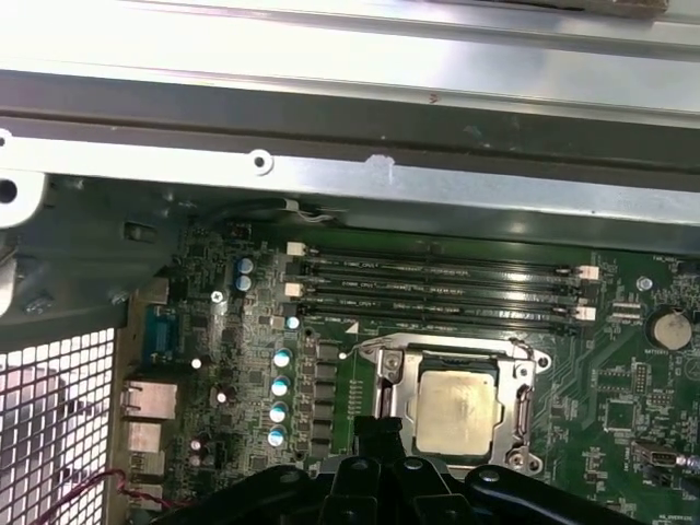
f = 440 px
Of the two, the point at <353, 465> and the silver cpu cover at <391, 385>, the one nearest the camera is the point at <353, 465>.
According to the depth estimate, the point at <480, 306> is 23 centimeters from the camera.
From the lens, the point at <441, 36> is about 26 centimeters away.
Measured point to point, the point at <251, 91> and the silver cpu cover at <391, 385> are 18 centimeters apart.
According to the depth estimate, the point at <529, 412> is 23 centimeters from the camera.
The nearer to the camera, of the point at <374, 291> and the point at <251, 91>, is the point at <251, 91>.
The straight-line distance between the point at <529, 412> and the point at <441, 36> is 22 centimeters.
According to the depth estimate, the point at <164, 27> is 25 centimeters from the camera.
